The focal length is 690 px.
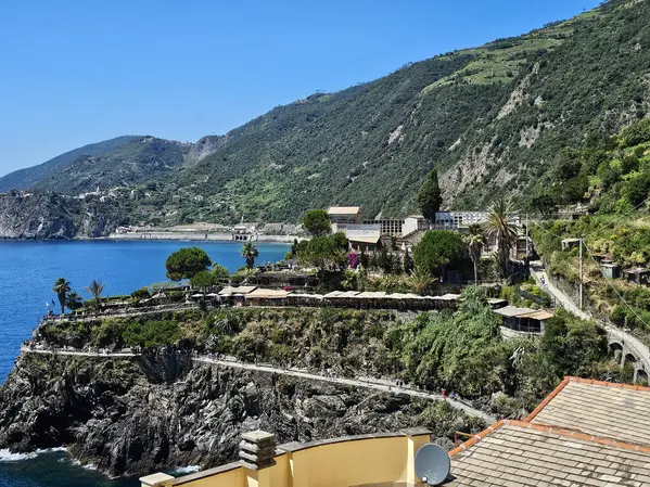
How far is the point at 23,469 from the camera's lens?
46734 millimetres

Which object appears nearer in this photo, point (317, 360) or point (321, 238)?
point (317, 360)

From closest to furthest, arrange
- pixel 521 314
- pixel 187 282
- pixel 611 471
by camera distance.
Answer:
pixel 611 471 → pixel 521 314 → pixel 187 282

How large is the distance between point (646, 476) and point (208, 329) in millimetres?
48121

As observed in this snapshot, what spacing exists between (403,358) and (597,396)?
32086mm

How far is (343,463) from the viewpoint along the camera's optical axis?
13335mm

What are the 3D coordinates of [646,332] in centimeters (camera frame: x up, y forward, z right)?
(-485, 3761, 1750)

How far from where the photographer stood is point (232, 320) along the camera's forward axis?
57.6 metres

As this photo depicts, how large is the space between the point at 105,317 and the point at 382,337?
2511 cm

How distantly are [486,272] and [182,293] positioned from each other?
2865 centimetres

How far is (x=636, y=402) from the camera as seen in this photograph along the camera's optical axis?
647 inches

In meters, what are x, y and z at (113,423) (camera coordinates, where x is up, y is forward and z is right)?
(-13.23, 50.73, -15.54)

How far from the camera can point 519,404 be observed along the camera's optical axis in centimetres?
4043

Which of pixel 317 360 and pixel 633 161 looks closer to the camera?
pixel 317 360

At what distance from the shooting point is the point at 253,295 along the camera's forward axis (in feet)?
195

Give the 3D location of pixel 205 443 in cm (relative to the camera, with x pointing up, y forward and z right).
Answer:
(-1412, 4882, -844)

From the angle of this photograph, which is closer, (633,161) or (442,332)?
(442,332)

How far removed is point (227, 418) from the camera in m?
49.6

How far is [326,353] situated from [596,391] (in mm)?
35595

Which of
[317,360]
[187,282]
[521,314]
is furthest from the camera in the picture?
[187,282]

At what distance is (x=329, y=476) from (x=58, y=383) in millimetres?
46792

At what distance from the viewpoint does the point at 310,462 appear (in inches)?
507

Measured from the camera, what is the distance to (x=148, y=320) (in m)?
60.0
